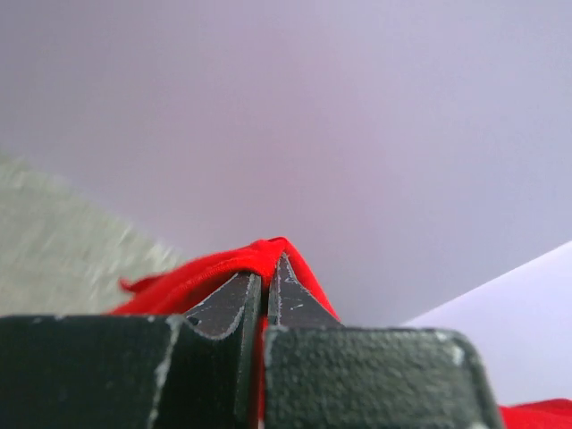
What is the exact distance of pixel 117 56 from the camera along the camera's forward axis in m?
0.551

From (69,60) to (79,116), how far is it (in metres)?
0.096

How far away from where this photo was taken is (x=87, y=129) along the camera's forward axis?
24.67 inches

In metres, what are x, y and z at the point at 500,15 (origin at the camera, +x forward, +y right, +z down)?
(0.513, 0.319, -0.298)

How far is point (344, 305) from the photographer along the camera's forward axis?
3.290 ft

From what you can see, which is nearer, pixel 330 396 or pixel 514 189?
pixel 330 396

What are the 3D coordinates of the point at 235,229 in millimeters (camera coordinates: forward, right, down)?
(795, -112, 28)

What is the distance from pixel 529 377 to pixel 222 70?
35.90 inches

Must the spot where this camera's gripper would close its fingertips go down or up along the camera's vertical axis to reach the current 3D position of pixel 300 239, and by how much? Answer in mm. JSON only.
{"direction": "down", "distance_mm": 37}

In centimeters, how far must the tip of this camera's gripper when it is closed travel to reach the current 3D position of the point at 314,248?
70.2

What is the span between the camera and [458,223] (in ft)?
2.628

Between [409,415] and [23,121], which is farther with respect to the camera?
[23,121]

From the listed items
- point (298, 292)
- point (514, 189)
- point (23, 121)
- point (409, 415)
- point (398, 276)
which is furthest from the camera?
point (398, 276)

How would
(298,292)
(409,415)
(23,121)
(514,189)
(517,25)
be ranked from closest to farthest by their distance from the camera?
(409,415)
(298,292)
(517,25)
(23,121)
(514,189)

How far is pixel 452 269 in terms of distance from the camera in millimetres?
911

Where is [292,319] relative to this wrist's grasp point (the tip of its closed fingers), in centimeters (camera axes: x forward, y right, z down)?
(-7.2, 0.8, 0.5)

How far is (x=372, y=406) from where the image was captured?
0.095ft

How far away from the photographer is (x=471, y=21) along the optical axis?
0.518m

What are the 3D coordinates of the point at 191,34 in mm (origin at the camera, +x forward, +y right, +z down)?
(532, -143, -279)

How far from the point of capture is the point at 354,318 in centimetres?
105.0

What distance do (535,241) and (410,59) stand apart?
0.594 meters

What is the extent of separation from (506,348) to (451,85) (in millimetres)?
648

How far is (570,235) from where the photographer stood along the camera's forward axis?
834 millimetres

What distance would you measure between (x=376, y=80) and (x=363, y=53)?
0.053m

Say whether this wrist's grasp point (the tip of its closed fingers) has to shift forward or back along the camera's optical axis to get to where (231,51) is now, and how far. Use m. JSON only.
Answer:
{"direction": "forward", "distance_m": 0.400}

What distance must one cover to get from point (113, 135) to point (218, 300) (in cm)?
64.5

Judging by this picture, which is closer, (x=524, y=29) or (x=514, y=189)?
(x=524, y=29)
